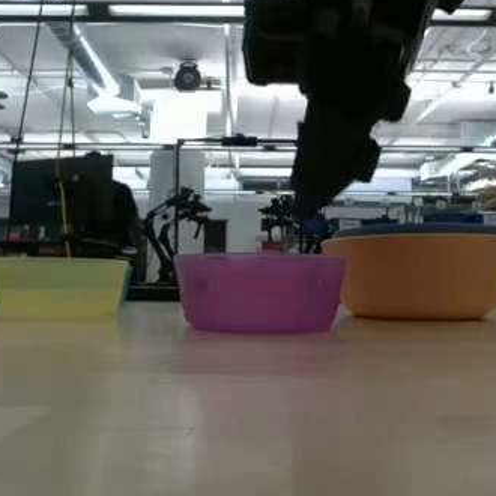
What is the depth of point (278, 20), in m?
0.303
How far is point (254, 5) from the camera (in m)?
0.301
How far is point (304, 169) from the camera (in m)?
0.269
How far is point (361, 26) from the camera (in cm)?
25.2
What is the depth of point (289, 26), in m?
0.307
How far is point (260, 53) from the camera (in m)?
0.322
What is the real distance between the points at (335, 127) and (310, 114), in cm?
1.6
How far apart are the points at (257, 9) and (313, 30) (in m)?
0.037
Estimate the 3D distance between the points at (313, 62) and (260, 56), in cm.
6.6
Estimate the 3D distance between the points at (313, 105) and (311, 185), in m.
0.045
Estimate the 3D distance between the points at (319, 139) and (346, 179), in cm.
5.1
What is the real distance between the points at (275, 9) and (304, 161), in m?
0.100
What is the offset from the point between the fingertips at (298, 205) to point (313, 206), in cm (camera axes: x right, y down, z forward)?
1.1, 0.0, 1.6
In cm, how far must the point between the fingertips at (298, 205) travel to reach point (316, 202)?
2.1
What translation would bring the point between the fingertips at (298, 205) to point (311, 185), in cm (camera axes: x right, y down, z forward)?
0.5, -1.0, -1.9
